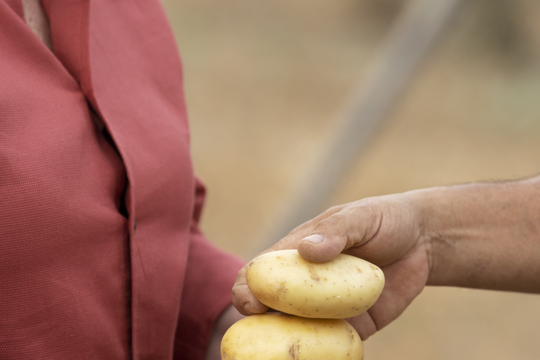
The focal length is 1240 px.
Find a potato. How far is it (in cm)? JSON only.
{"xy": [292, 355], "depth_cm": 100.6}
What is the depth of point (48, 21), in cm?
113.1
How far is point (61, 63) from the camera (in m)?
1.088
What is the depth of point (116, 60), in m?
1.139
